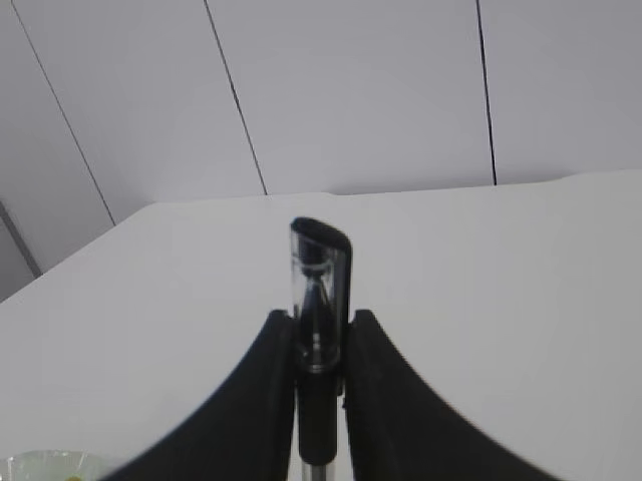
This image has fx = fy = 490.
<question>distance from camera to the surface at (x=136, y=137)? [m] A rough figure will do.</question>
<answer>0.95 metres</answer>
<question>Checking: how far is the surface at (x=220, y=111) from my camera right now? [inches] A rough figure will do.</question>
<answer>33 inches</answer>
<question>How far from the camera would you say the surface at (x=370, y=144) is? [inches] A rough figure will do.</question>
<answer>31 inches</answer>
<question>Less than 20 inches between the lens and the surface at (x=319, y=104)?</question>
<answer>no</answer>
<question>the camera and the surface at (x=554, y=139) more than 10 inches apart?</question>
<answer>yes</answer>
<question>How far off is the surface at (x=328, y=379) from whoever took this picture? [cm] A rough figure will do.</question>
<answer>11 centimetres</answer>
